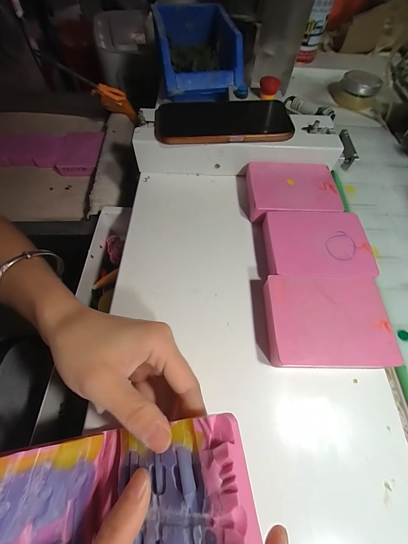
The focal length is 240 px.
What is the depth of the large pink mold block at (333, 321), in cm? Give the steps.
Opposite edges: (266, 321), (390, 323)
True size ≈ 11.3 cm
Apparent size = √((390 − 266)² + (323 − 321)²) = 124 px
Depth = focal length × true size / apparent size = 240 × 11.3 / 124 = 21.9 cm
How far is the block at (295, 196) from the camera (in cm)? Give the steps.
Opposite edges: (247, 195), (335, 183)
True size ≈ 10.7 cm
Apparent size = √((335 − 247)² + (195 − 183)²) = 89 px
Depth = focal length × true size / apparent size = 240 × 10.7 / 89 = 28.9 cm
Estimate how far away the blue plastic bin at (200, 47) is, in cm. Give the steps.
Opposite edges: (197, 3), (197, 101)
True size ≈ 16.8 cm
Apparent size = 101 − 3 = 98 px
Depth = focal length × true size / apparent size = 240 × 16.8 / 98 = 41.1 cm
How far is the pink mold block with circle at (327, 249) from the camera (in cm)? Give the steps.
Opposite edges: (264, 243), (370, 245)
True size ≈ 11.2 cm
Apparent size = √((370 − 264)² + (245 − 243)²) = 106 px
Depth = focal length × true size / apparent size = 240 × 11.2 / 106 = 25.4 cm
